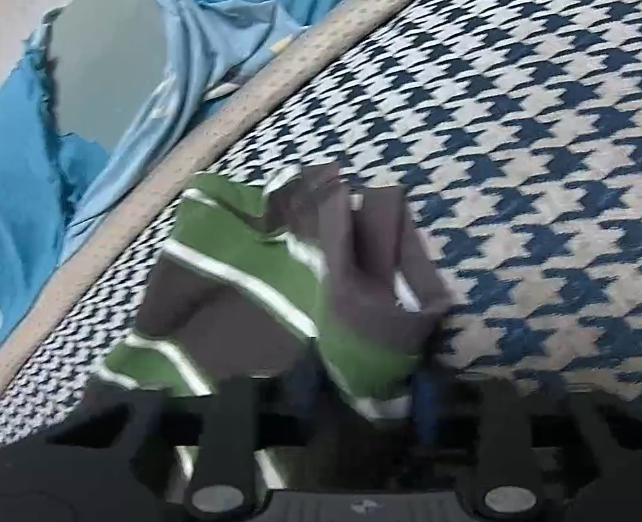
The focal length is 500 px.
Give me the depth of the surface at (x=583, y=74). Report lengths in metres.
0.170m

Estimate the distance that separates the surface at (x=85, y=62) and the surface at (x=59, y=23). Report lengths in metres.
0.046m

Of the two, the surface at (x=444, y=86) and the surface at (x=59, y=23), which one is farther back?
the surface at (x=59, y=23)

How far away from the viewer does the surface at (x=81, y=57) sit? Report lengths in metres.
0.333m

